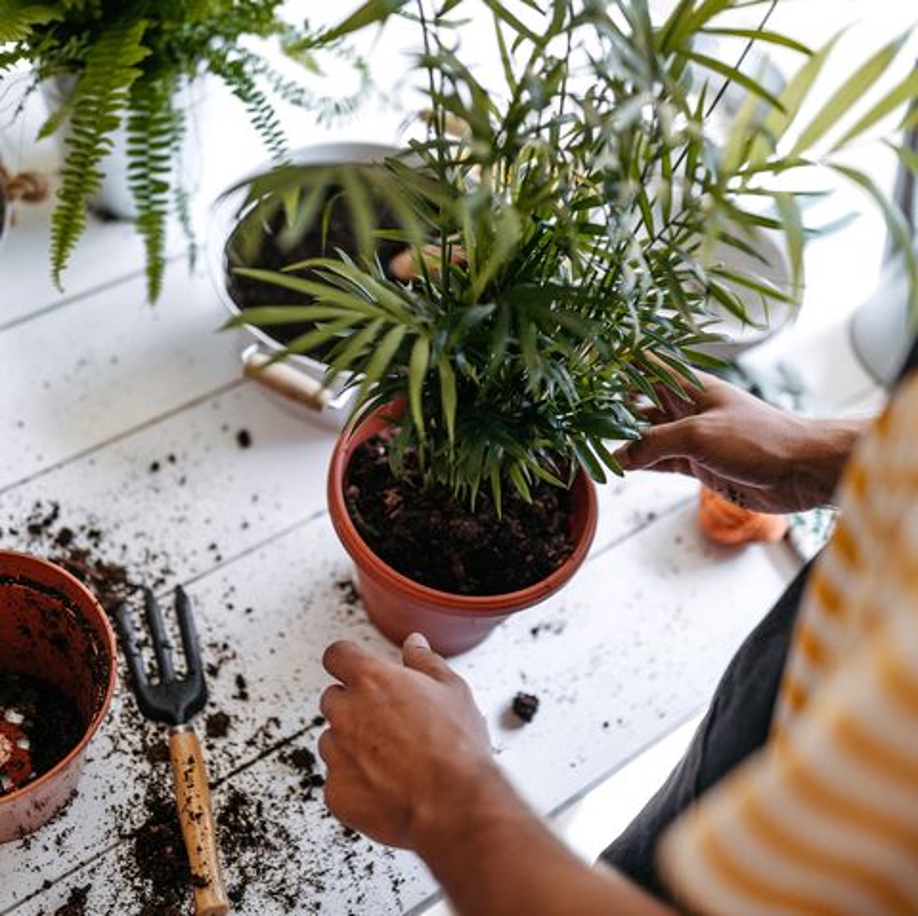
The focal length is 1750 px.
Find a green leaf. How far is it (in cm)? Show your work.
Pixel: (94, 130)
Edges: (54, 282), (127, 23)
Span in the image = √((127 - 54)² + (282 - 23)²) = 269 px
Real span ≈ 17.7 cm
Distance from the camera = focal length · real span / span in the image = 1750 · 17.7 / 269 = 115.1 cm
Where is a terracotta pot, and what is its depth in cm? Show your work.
Pixel: (425, 601)
Edges: (335, 530), (553, 593)
Span in the image = √((553 - 335)² + (593 - 530)²) = 227 px
Real span ≈ 14.5 cm
Distance from the camera = focal length · real span / span in the image = 1750 · 14.5 / 227 = 111.8 cm
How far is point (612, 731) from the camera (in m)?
1.19
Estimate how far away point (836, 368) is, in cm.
141.2
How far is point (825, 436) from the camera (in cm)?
104.6
